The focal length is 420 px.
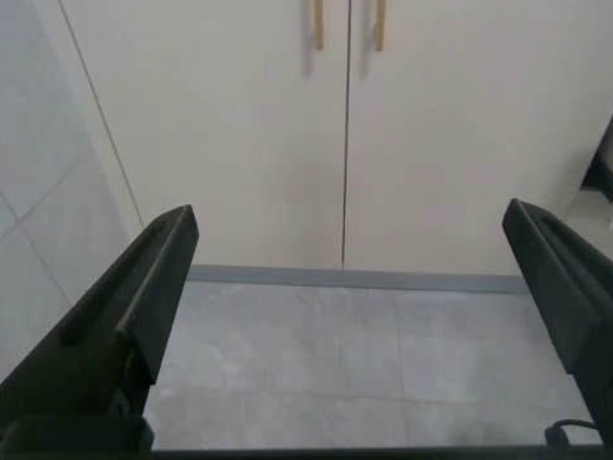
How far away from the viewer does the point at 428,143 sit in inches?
27.07

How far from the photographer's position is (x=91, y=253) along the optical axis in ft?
2.462

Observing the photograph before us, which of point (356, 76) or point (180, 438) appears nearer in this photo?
point (356, 76)

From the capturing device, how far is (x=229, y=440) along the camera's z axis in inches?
29.53

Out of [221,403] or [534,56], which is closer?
[534,56]

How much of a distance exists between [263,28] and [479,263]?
24.24 inches

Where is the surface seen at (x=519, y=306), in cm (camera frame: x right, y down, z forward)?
(49.4, 17.7, 94.0)

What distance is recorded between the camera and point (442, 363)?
2.781ft

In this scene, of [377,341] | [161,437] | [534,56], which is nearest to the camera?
[534,56]

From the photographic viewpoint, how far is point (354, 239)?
0.848m

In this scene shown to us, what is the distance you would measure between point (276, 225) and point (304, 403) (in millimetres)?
353

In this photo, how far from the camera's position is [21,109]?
0.581m

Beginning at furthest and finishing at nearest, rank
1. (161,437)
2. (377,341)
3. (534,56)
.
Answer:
(377,341)
(161,437)
(534,56)

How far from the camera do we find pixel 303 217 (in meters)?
0.819

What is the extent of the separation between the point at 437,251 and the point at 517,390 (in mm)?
315

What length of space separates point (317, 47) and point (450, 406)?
2.231 ft

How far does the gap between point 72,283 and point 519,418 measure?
83.9 cm

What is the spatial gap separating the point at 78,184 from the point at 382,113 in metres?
0.519

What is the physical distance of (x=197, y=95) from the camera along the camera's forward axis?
2.191 ft

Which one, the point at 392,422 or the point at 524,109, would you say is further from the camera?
the point at 392,422

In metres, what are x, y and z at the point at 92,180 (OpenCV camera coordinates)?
(-0.380, -0.087, 0.744)

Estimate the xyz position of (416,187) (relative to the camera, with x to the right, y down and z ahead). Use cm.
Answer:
(19.9, -7.7, 74.7)

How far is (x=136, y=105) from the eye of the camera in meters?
0.688
